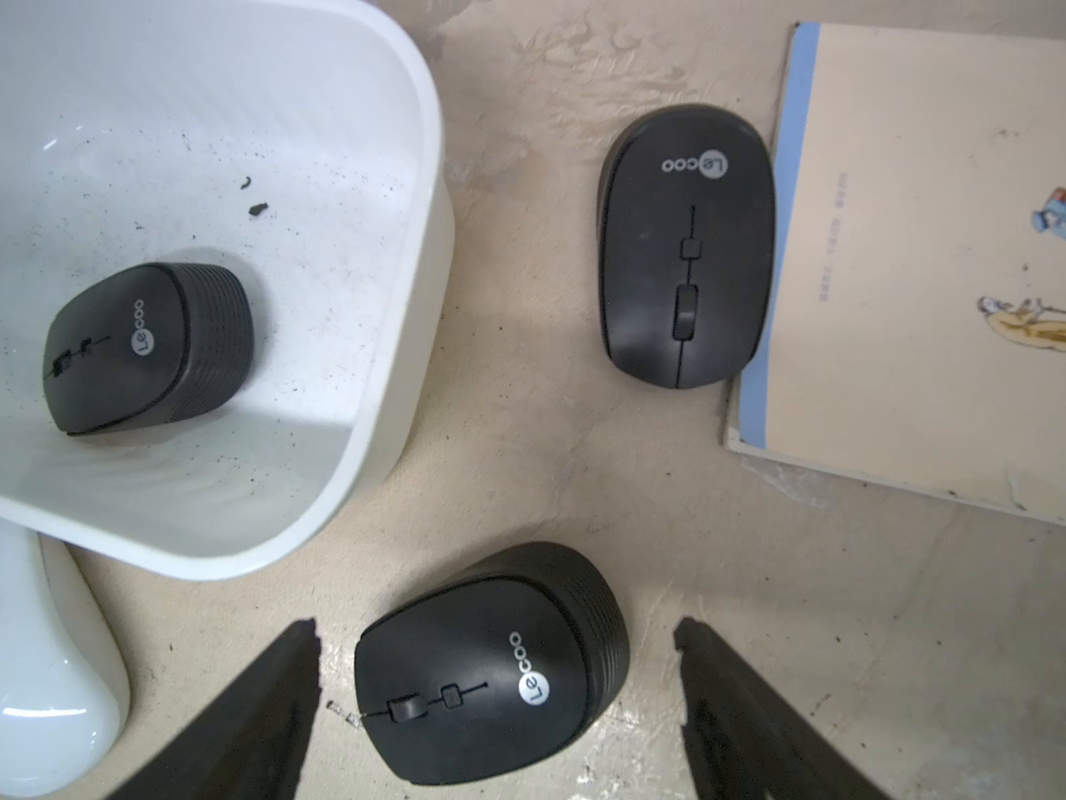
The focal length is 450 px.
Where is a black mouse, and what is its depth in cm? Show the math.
Pixel: (685, 181)
Endpoints: (599, 246), (773, 246)
Size in the image = 773 - 599 = 174 px
Physical size ≈ 5.7 cm
Depth = focal length × physical size / size in the image = 450 × 5.7 / 174 = 14.7 cm
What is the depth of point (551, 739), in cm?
14.0
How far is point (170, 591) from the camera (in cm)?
19.5
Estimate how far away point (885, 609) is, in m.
0.154
